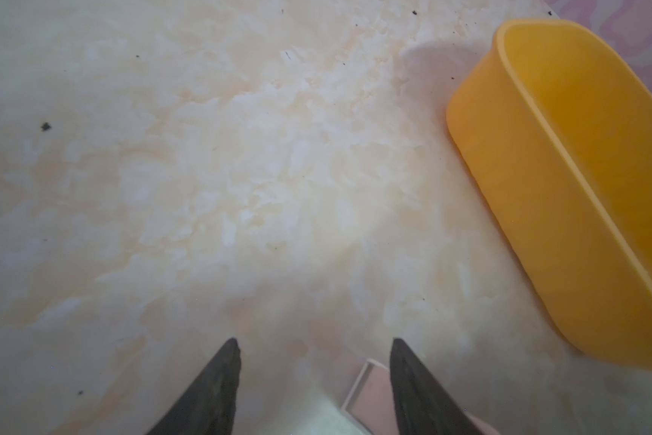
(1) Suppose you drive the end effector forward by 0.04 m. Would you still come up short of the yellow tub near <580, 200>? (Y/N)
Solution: Y
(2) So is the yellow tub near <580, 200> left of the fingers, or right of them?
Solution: Right
